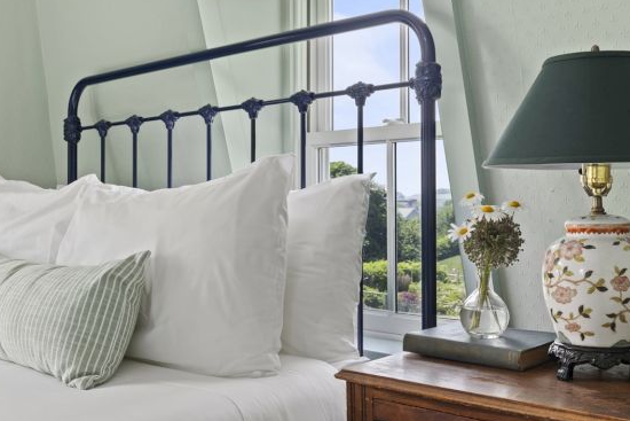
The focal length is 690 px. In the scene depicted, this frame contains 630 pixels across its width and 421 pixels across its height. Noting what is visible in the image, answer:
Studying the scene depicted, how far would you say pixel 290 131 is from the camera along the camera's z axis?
239 centimetres

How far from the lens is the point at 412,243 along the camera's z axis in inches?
83.4

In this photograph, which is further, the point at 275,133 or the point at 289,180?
the point at 275,133

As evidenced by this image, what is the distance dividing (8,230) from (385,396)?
1.29 metres

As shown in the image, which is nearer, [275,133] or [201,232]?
[201,232]

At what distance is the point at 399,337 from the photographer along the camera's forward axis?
211 centimetres

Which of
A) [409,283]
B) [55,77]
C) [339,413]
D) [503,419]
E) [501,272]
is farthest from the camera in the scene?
[55,77]

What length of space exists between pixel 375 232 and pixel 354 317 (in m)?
0.59

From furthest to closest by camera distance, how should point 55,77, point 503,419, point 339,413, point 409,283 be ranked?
1. point 55,77
2. point 409,283
3. point 339,413
4. point 503,419

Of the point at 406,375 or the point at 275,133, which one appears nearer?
the point at 406,375

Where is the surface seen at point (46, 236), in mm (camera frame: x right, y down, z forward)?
(-741, 73, 1894)

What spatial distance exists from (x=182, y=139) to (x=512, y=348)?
1.59 meters

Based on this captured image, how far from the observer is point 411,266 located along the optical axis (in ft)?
6.96

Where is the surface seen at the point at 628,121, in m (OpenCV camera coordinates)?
(0.48, -0.14, 1.06)

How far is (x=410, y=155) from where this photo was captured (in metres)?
2.11

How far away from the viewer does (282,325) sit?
4.96ft

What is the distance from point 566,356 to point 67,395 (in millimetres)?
896

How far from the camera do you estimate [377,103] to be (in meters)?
2.18

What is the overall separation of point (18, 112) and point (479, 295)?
6.60 ft

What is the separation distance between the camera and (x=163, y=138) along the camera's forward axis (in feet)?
8.28

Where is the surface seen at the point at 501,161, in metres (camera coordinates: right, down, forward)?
(0.31, -0.08, 1.14)

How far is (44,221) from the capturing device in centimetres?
193

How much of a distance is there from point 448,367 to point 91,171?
74.3 inches
